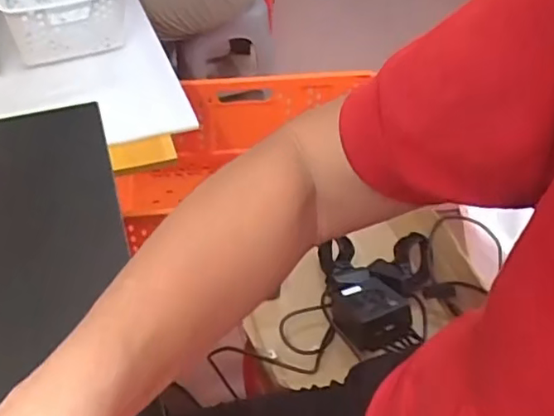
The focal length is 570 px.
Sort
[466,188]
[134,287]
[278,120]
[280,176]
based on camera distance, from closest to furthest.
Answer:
[134,287] → [466,188] → [280,176] → [278,120]

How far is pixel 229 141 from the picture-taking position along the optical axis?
56.22 inches

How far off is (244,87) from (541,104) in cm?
111.3

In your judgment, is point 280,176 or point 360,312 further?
point 360,312

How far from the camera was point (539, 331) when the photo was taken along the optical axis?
0.850 feet

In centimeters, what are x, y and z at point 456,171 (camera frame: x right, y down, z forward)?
(7.7, -1.6, 25.8)

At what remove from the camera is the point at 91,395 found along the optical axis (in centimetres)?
19.7

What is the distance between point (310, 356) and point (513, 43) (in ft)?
1.896

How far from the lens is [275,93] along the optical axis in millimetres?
1311

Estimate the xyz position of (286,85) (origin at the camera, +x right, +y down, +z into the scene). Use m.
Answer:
(0.021, -0.281, 1.301)

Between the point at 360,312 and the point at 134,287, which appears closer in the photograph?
the point at 134,287

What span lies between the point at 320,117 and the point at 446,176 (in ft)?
0.271

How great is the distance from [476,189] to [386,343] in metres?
0.507

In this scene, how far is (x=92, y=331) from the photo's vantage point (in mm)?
216

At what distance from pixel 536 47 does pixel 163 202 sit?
4.149ft

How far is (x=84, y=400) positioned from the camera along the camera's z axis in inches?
7.65

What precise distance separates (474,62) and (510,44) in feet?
0.049

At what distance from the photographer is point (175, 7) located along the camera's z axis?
4.328ft

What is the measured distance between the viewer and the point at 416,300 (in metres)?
0.810

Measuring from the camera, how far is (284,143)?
320 mm

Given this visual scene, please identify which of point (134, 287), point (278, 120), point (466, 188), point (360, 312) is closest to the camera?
point (134, 287)

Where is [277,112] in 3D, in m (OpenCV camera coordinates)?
(0.000, -0.229, 1.353)
